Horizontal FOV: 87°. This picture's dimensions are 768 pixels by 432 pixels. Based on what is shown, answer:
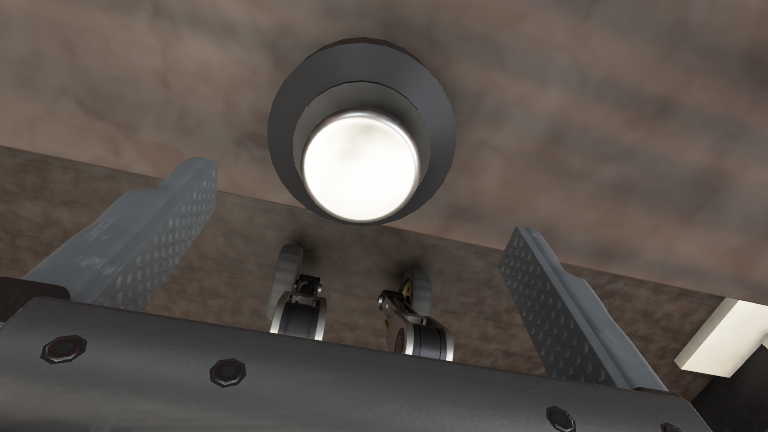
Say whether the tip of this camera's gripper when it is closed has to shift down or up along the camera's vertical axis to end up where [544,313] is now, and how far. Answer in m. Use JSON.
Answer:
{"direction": "down", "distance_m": 0.029}

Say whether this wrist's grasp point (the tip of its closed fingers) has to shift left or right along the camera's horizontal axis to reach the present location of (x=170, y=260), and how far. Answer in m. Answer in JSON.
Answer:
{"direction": "left", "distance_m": 0.054}

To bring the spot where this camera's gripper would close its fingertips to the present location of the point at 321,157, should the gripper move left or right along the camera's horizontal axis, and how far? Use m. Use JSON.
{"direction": "left", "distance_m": 0.024}

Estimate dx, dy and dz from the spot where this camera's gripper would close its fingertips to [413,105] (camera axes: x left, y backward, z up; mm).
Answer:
(-21, -60, 59)

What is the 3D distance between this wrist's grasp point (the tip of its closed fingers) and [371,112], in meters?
0.059

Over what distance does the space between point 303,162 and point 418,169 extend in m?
0.056

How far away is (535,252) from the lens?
0.459 feet

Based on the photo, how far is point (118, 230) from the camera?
9.4cm

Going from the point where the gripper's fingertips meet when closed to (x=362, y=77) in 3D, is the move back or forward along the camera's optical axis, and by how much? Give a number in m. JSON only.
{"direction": "forward", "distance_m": 0.057}

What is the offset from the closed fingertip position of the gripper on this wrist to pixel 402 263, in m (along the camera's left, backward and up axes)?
(-0.061, -1.066, -0.142)

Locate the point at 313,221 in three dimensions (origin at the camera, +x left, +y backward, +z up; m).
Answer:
(0.199, -1.143, -0.016)

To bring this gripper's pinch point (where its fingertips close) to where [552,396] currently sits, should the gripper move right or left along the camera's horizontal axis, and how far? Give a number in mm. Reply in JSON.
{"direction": "right", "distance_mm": 33}

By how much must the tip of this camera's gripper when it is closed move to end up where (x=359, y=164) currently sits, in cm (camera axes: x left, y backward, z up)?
(0.6, -4.4, 2.6)

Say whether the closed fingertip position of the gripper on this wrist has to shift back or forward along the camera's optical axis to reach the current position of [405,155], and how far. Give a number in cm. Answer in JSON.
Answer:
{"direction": "forward", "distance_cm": 4.2}

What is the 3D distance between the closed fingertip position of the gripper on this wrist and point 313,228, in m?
1.020

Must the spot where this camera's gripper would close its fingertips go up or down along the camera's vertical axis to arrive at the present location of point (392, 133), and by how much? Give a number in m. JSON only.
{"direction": "up", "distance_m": 0.039}

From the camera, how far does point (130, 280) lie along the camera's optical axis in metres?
0.089

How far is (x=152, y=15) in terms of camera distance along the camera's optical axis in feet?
0.764

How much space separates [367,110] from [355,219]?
5.6 centimetres

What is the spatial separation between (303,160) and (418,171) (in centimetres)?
5.6
